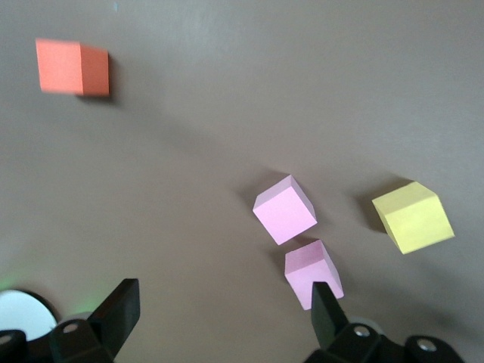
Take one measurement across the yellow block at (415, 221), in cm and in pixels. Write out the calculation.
Actual size ≈ 8.2 cm
Edge pixels: (400, 187), (426, 246)
Size in the image = √((426 − 400)² + (246 − 187)²) = 64 px
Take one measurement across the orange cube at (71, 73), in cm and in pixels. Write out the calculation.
Actual size ≈ 6.5 cm
Edge pixels: (70, 93), (75, 42)
Size in the image = √((75 − 70)² + (93 − 42)²) = 51 px
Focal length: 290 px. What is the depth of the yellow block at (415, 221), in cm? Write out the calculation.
Distance from the camera = focal length × actual size / size in the image = 290 × 8.2 / 64 = 37.2 cm
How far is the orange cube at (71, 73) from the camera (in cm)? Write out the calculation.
Distance from the camera = focal length × actual size / size in the image = 290 × 6.5 / 51 = 37.0 cm
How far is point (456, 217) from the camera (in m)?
0.407
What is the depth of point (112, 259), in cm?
51.6
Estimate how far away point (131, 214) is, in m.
0.485
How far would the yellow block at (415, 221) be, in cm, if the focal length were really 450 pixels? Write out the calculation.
Distance from the camera = focal length × actual size / size in the image = 450 × 8.2 / 64 = 57.7 cm
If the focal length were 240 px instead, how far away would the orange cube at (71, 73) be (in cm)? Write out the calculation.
Distance from the camera = focal length × actual size / size in the image = 240 × 6.5 / 51 = 30.6 cm
